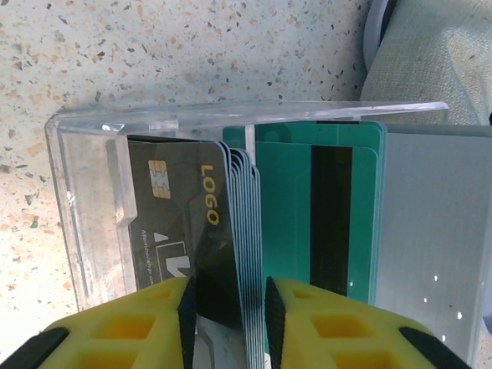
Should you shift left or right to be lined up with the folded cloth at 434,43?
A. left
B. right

B

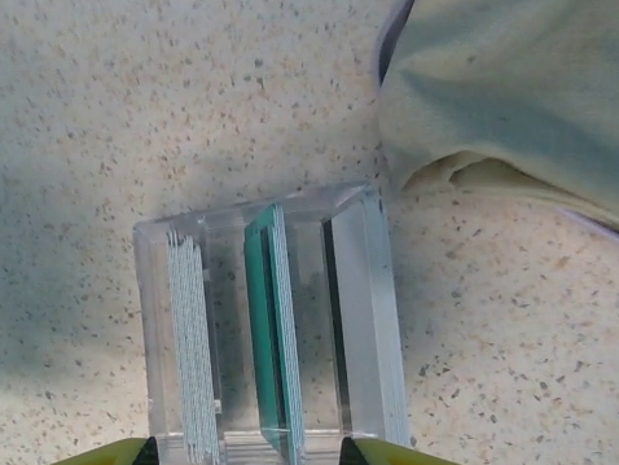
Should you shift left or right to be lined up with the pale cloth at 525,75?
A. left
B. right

B

